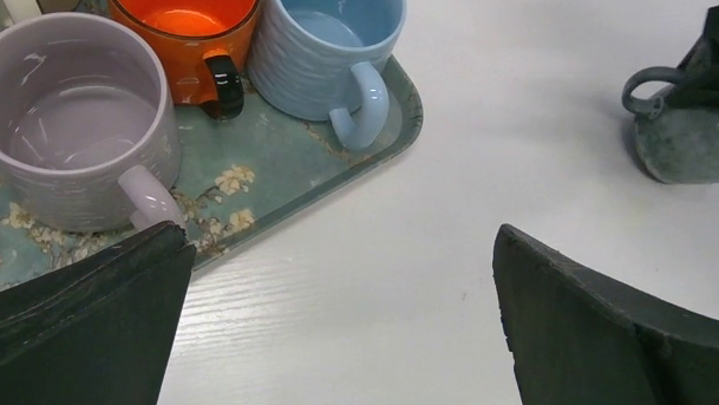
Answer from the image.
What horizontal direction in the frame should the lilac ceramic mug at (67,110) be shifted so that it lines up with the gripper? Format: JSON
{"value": "right"}

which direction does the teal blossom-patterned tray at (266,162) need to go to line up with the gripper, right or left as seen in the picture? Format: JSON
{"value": "right"}

